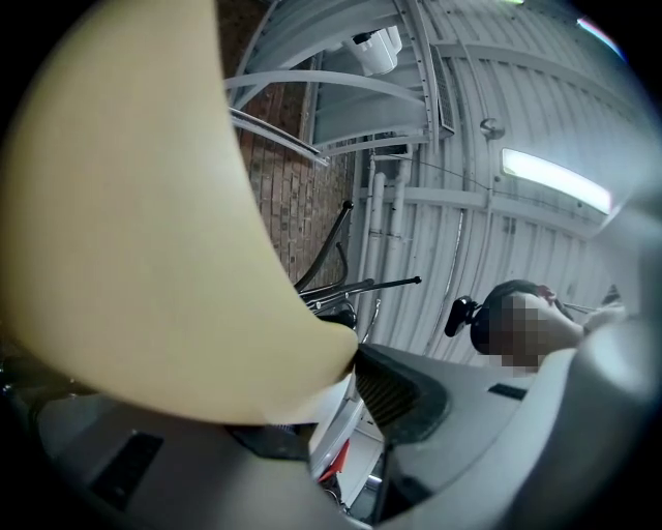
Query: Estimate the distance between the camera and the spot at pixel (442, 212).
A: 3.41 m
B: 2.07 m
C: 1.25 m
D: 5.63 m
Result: C
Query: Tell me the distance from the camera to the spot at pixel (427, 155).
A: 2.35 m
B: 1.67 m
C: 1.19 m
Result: C
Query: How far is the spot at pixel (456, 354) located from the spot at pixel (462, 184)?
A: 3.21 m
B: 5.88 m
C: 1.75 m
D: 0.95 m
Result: C
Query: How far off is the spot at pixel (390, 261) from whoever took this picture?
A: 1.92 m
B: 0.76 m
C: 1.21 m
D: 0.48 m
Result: C
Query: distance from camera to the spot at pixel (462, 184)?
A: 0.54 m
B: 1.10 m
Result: B
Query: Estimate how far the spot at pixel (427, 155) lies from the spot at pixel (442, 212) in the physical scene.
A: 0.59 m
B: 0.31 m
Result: A
